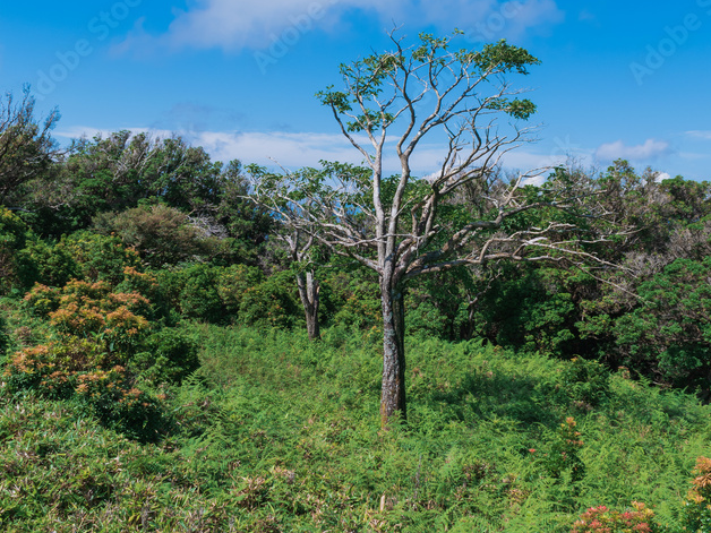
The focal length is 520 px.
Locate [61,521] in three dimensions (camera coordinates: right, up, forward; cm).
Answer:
(-309, -268, 586)

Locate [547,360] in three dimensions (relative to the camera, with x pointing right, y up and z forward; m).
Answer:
(7.37, -3.56, 19.67)

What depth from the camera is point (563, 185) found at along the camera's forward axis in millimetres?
22038

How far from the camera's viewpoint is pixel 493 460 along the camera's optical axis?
9409mm

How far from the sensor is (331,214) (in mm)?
13624

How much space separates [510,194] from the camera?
11.6 m

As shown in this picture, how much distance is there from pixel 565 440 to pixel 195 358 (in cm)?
941

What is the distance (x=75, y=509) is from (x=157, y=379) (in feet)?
20.8

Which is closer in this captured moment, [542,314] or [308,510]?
[308,510]

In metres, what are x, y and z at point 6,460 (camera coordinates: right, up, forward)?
(-4.18, -2.31, 6.66)

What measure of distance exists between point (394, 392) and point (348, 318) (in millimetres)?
11119

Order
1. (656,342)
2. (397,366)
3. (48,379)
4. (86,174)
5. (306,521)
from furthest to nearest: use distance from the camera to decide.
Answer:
(86,174) > (656,342) > (397,366) > (48,379) > (306,521)

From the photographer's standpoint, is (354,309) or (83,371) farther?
(354,309)

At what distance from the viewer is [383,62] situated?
38.4ft

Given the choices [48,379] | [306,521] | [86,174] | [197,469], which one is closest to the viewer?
[306,521]

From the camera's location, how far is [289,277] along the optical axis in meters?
23.0

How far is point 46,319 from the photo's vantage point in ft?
46.7

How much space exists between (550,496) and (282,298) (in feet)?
52.5

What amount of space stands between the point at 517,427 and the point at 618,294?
435 inches

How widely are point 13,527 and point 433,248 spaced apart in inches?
400

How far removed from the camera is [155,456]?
7811mm

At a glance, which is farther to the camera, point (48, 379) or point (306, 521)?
point (48, 379)

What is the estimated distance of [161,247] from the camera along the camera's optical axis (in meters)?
27.7
